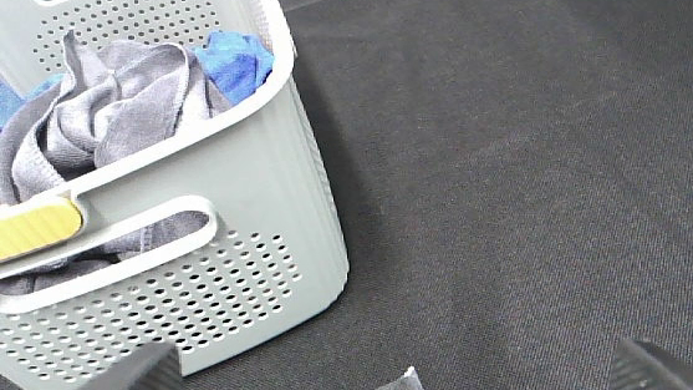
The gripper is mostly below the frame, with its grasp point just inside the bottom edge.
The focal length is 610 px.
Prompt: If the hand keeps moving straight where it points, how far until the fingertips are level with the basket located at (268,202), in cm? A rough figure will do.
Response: 22 cm

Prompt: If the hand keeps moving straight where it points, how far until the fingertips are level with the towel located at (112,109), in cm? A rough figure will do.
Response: 34 cm

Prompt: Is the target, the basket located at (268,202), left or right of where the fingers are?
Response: left

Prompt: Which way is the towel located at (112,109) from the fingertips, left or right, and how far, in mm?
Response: left by 197 mm

